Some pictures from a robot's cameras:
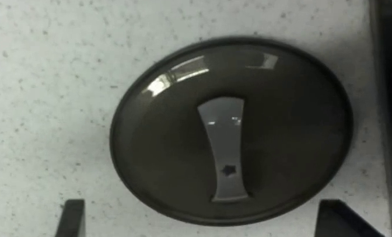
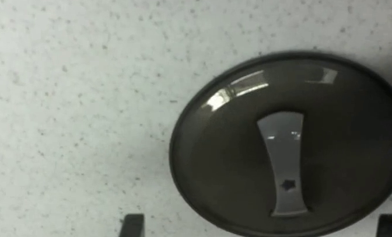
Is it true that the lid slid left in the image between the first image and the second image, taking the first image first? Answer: No
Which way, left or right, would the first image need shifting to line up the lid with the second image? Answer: Right
